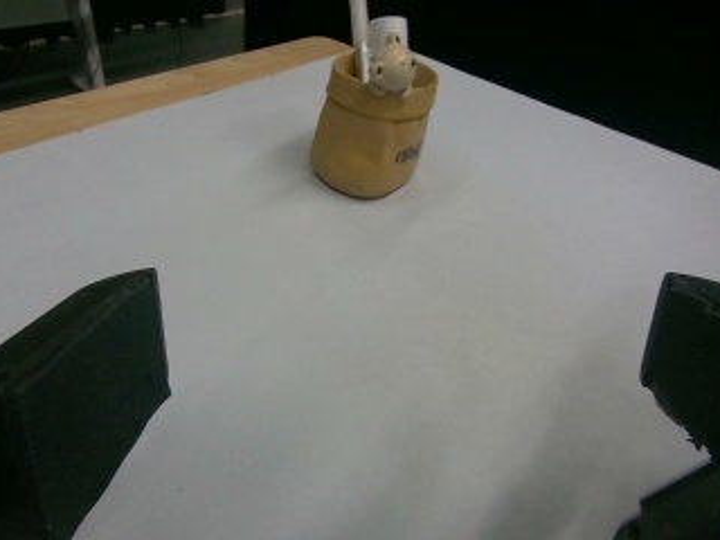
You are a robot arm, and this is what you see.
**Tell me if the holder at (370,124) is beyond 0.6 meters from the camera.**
No.

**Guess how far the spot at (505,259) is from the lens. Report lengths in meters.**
0.32 meters.

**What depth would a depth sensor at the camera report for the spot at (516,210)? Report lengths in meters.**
0.36 meters.

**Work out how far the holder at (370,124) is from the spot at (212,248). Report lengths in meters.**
0.12 meters.

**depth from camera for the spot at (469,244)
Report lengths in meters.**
0.32 meters.

